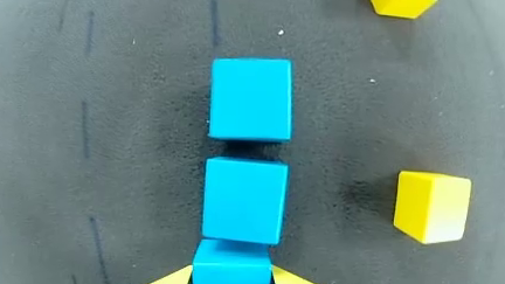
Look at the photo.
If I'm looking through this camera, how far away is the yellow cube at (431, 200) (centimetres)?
Approximately 7.8 cm
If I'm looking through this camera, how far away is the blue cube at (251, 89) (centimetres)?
Approximately 8.4 cm
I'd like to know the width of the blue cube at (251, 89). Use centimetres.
Approximately 2.9 cm
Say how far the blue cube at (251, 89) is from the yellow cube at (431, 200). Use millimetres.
Approximately 88 mm
